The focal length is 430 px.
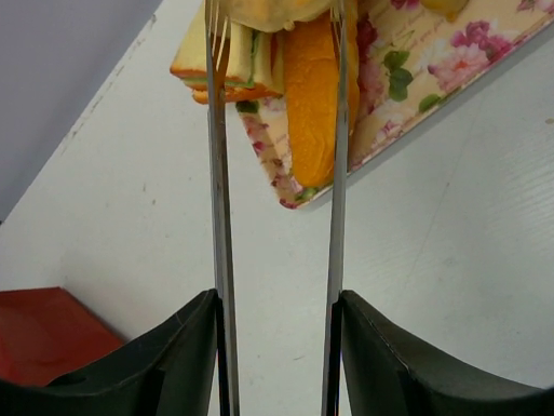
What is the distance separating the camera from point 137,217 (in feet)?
1.689

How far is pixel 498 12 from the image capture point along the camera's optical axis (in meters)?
0.258

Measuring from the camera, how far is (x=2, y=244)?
0.837 metres

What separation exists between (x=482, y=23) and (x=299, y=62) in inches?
4.67

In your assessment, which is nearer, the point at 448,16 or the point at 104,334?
the point at 448,16

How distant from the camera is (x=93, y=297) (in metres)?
0.582

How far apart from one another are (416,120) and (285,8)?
0.111 m

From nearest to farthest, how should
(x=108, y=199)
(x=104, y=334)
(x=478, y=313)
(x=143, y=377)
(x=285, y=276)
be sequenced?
(x=143, y=377), (x=478, y=313), (x=285, y=276), (x=104, y=334), (x=108, y=199)

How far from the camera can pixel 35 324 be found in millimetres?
509

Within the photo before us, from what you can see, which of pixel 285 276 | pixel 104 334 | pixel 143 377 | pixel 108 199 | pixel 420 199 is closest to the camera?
pixel 143 377

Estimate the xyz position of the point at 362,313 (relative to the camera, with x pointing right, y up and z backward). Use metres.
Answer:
(0.023, -0.029, -0.113)

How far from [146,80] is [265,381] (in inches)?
14.57

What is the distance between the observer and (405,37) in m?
0.295

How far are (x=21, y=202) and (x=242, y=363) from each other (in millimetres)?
603

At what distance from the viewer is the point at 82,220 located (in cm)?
61.1

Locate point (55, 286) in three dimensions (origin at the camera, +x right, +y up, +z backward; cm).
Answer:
(-35.0, -12.5, -66.6)

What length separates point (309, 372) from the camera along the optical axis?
13.32 inches

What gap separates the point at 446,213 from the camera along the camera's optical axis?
275mm

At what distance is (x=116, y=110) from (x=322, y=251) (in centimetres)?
37.0

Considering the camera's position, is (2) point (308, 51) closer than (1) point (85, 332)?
Yes

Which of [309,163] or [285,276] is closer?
[309,163]

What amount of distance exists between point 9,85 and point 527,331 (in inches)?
25.71

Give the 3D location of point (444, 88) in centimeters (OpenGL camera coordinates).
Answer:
(10.9, 7.8, -27.8)
